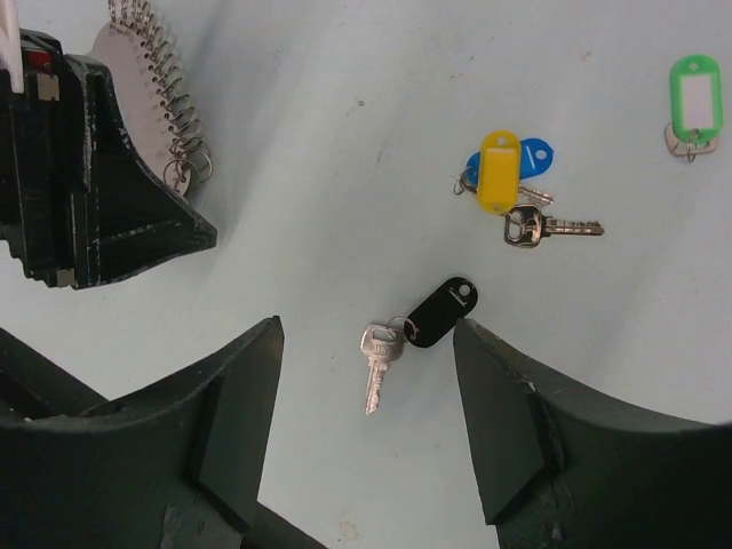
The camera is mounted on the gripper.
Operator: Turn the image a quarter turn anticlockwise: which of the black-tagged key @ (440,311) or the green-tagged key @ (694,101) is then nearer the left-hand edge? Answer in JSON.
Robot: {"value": "the green-tagged key"}
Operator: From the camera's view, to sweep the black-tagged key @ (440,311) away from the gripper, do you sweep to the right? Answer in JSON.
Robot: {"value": "yes"}
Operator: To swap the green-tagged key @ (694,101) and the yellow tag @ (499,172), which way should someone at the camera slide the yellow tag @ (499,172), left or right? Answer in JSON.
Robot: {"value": "right"}
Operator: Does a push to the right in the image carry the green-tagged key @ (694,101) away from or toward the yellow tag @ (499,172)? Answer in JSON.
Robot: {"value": "away from"}
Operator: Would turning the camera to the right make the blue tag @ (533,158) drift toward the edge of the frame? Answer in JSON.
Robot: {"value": "no"}
